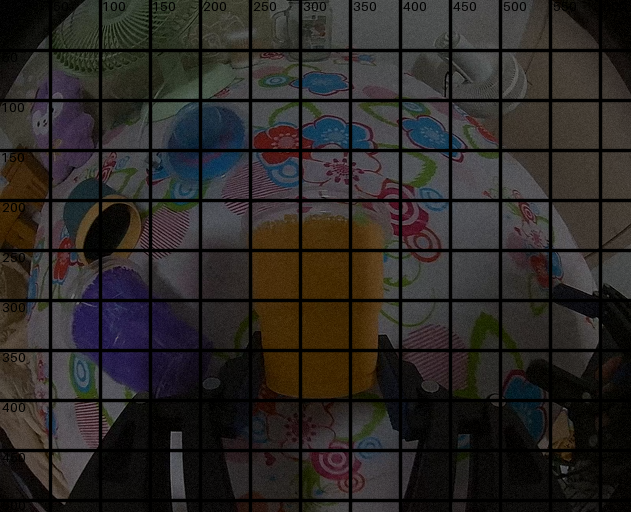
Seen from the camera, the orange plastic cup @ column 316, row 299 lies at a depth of nine centimetres.
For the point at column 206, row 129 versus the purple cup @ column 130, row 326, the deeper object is the point at column 206, row 129.
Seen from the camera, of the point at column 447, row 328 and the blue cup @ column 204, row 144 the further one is the blue cup @ column 204, row 144.
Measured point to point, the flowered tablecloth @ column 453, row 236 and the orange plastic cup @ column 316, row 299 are fourteen centimetres apart.
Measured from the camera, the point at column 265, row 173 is nineteen centimetres away.
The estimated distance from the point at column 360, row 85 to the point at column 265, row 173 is twenty-one centimetres.
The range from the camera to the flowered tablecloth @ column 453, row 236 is seventeen centimetres.
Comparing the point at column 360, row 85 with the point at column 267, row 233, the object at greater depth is the point at column 360, row 85.
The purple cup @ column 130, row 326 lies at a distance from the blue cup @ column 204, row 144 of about twenty centimetres.
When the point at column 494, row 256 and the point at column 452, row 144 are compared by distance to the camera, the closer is the point at column 494, row 256.
